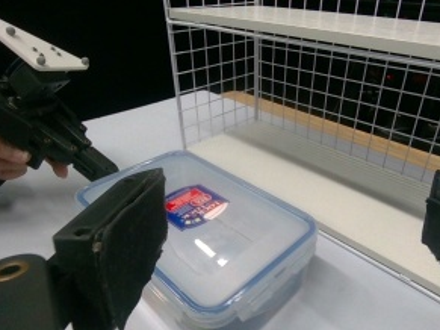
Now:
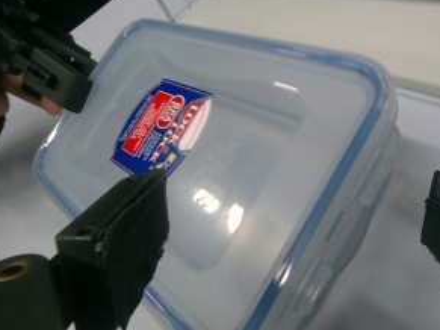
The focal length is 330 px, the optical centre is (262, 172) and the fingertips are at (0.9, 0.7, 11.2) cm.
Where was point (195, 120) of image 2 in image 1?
[216, 208]
